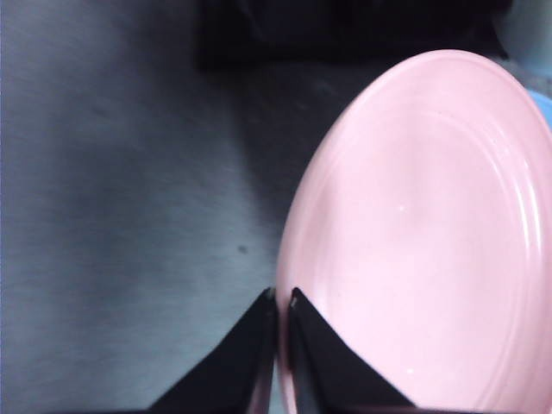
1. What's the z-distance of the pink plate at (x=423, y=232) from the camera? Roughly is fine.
Approx. 18cm.
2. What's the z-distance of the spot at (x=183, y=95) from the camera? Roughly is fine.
Approx. 25cm.
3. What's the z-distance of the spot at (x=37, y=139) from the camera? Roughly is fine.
Approx. 23cm.
